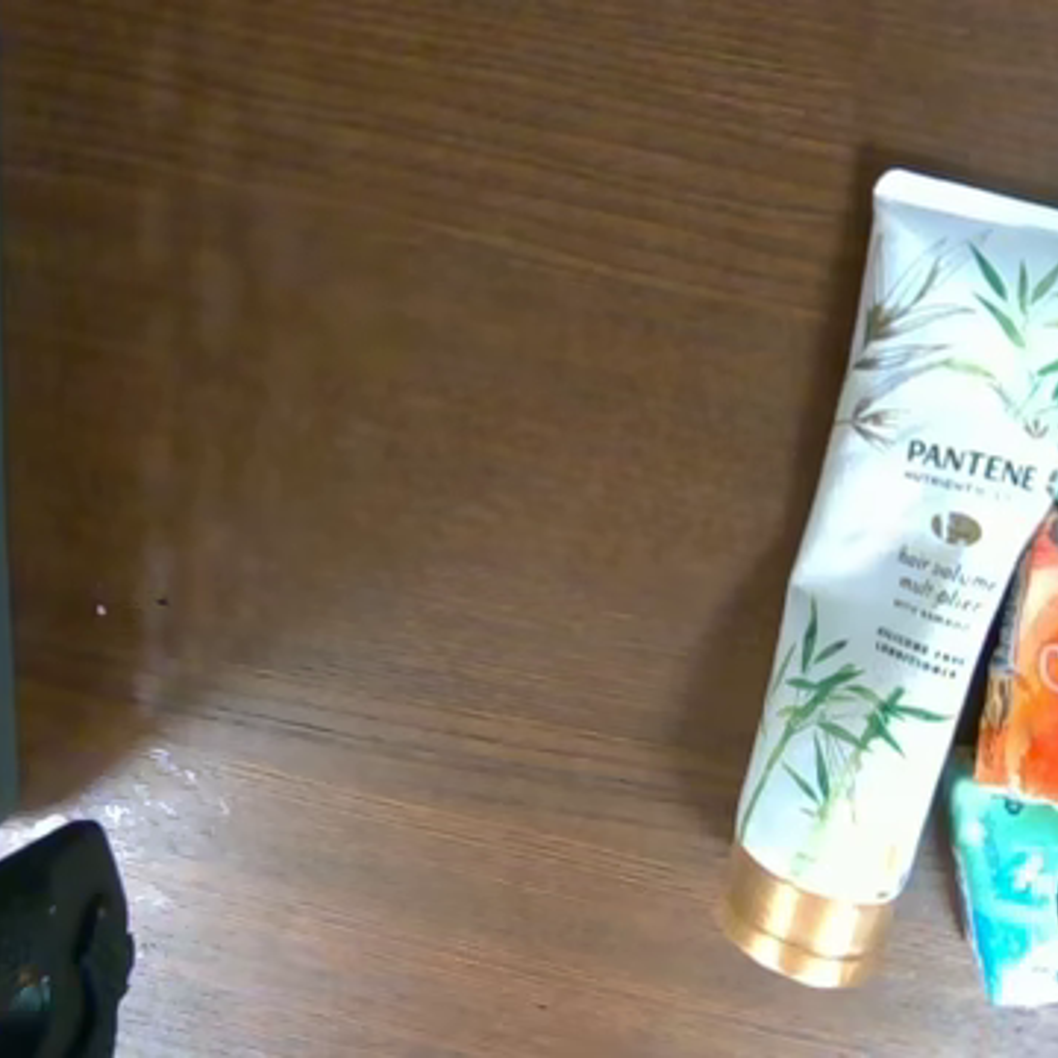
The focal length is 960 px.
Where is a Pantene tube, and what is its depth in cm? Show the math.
Position in the image: (1012, 283)
Edge pixels: (851, 984), (1032, 202)
Size in the image = √((1032 − 851)² + (984 − 202)²) = 803 px
Physical size ≈ 21.4 cm
Distance = focal length × physical size / size in the image = 960 × 21.4 / 803 = 25.6 cm
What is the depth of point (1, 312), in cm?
29.1
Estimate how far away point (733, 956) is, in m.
0.315
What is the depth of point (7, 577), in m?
0.313
